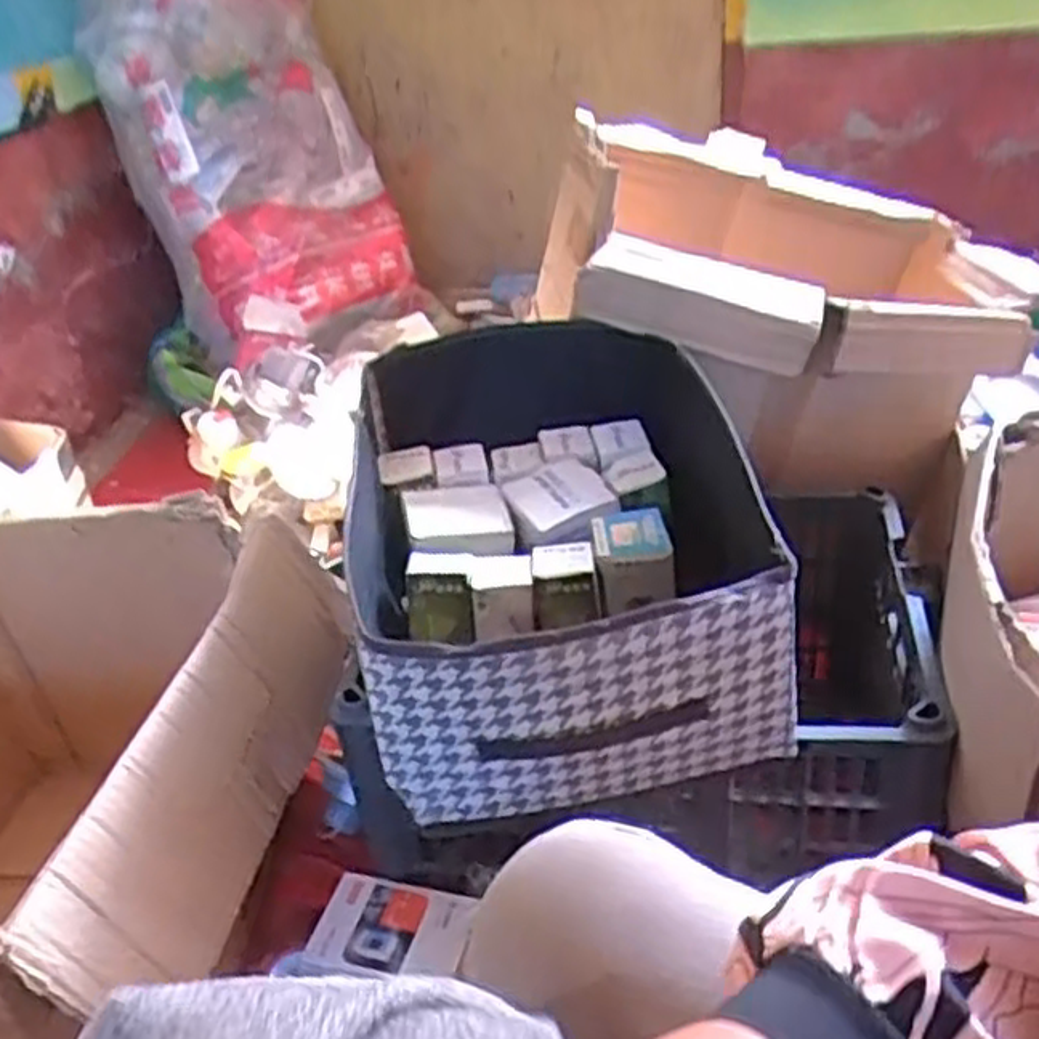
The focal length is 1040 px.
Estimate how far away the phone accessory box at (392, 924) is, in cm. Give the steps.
Edge pixels: (321, 915), (465, 945)
True size ≈ 12.9 cm
Size in pixels = √((465 - 321)² + (945 - 915)²) = 147 px
Depth = focal length × true size / size in pixels = 1040 × 12.9 / 147 = 91.3 cm
